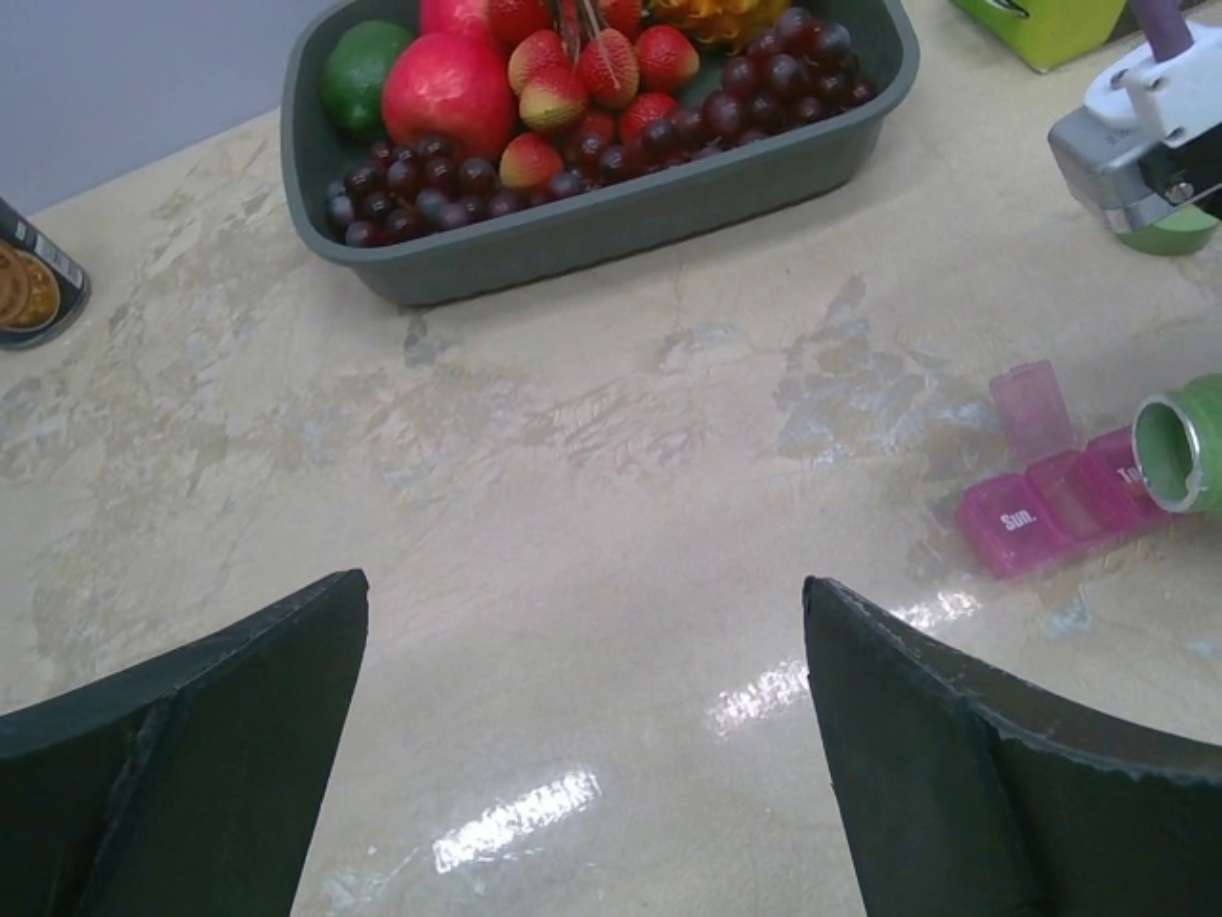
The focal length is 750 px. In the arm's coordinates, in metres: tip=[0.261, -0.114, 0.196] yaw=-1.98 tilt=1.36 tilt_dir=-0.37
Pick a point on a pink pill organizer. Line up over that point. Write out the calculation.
Pink pill organizer: pixel (1075, 501)
Going straight down, the gripper lands at: (679, 739)
Gap right in the picture ≈ 0.171 m
Gap up in the picture ≈ 0.085 m
Picture right, in the arm's axes = (cos(yaw), sin(yaw)) = (cos(-1.98), sin(-1.98)) = (-0.398, -0.917)
Picture up, in the arm's axes = (-sin(yaw), cos(yaw)) = (0.917, -0.398)
Move = gap right × picture right + gap up × picture up = 0.171 × (-0.398, -0.917) + 0.085 × (0.917, -0.398) = (0.010, -0.191) m
Target = tip + move = (0.261, -0.114) + (0.010, -0.191) = (0.271, -0.305) m
Length of the move = √(0.010² + (-0.191)²) = 0.191 m
Lined up before moving (within 0.02 m)? 0.191 ≥ 0.02, so no
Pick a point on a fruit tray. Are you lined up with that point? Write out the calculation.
Fruit tray: pixel (701, 195)
Going straight down, the gripper lands at: (679, 739)
Gap right in the picture ≈ 0.027 m
Gap up in the picture ≈ 0.264 m
Picture right, in the arm's axes = (cos(yaw), sin(yaw)) = (cos(-1.98), sin(-1.98)) = (-0.398, -0.917)
Picture up, in the arm's axes = (-sin(yaw), cos(yaw)) = (0.917, -0.398)
Move = gap right × picture right + gap up × picture up = 0.027 × (-0.398, -0.917) + 0.264 × (0.917, -0.398) = (0.231, -0.130) m
Target = tip + move = (0.261, -0.114) + (0.231, -0.130) = (0.492, -0.244) m
Length of the move = √(0.231² + (-0.130)²) = 0.265 m
Lined up (within 0.02 m)? 0.265 ≥ 0.02, so no
